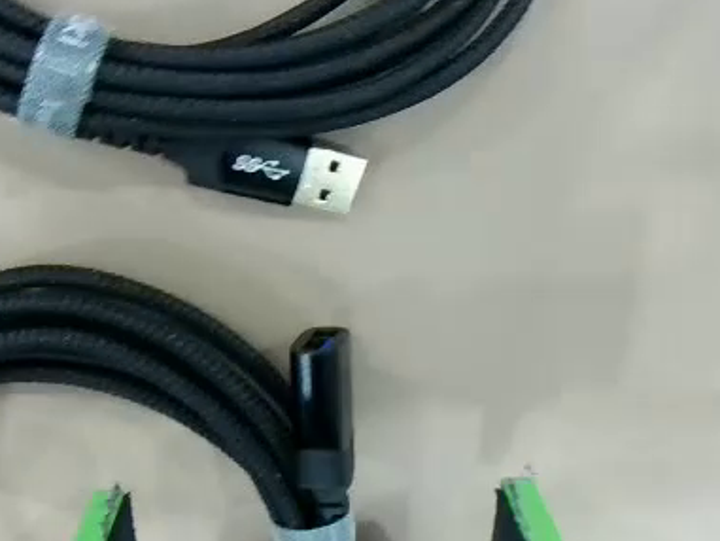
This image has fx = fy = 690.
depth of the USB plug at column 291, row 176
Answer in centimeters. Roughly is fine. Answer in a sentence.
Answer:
From where the picture was taken, the USB plug at column 291, row 176 is about 13 cm away.
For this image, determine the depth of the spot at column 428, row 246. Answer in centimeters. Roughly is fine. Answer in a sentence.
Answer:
The spot at column 428, row 246 sits 15 cm from the camera.
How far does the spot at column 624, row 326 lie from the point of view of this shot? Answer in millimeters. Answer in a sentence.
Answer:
Looking through the camera, the spot at column 624, row 326 is about 163 mm away.
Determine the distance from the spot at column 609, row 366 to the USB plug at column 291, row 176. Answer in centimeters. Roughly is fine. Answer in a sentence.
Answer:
distance from the spot at column 609, row 366 to the USB plug at column 291, row 176 is roughly 9 cm
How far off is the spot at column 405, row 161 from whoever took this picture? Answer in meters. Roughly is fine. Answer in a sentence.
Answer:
The camera sees the spot at column 405, row 161 at a depth of 0.14 m.
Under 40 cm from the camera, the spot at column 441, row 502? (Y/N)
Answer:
Y
